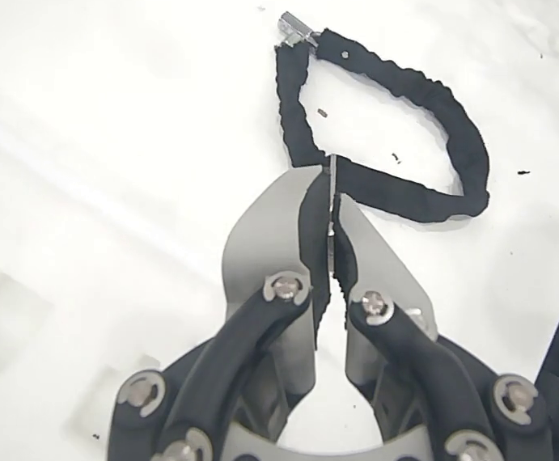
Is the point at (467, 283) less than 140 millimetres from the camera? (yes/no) No.
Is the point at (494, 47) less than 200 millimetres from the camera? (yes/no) No.
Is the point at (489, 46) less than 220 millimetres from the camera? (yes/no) No.
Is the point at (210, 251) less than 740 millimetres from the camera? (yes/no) Yes.
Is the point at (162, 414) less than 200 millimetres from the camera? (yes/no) Yes.
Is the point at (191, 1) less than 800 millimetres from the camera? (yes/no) Yes.
